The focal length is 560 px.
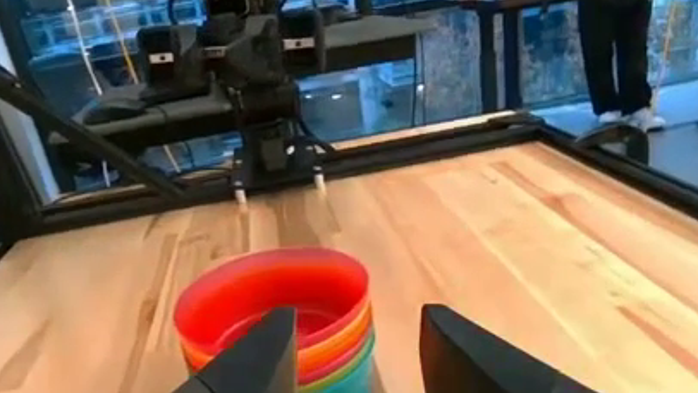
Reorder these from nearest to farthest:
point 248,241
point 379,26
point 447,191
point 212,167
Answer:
point 248,241 < point 447,191 < point 212,167 < point 379,26

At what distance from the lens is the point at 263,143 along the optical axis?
29.74 inches

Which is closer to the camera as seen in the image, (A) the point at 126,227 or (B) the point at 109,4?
(A) the point at 126,227

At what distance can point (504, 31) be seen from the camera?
3.32 metres

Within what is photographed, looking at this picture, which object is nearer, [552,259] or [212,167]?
[552,259]

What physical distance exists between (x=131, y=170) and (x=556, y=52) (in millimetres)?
3399

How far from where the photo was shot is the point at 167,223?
0.71 meters

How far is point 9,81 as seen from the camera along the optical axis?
67.5 cm

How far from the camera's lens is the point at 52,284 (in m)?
0.59

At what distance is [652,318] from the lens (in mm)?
398

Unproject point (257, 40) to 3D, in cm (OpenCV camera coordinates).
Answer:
(-9.0, -15.1, 54.7)

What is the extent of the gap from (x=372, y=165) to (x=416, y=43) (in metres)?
0.45

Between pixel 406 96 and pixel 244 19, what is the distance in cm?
294.6

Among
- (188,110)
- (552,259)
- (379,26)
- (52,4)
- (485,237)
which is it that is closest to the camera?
(552,259)

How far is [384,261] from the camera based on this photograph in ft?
1.75

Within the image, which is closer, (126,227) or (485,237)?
(485,237)

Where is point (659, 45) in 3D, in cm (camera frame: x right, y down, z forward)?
(196.6, -95.6, 372.8)

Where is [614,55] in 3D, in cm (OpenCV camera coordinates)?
(152.8, -80.9, 337.2)

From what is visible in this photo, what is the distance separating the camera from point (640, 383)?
340 millimetres

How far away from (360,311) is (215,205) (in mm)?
487

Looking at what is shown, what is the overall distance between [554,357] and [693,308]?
0.12 m

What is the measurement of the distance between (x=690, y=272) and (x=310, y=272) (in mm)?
303

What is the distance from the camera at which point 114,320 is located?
49.3 cm
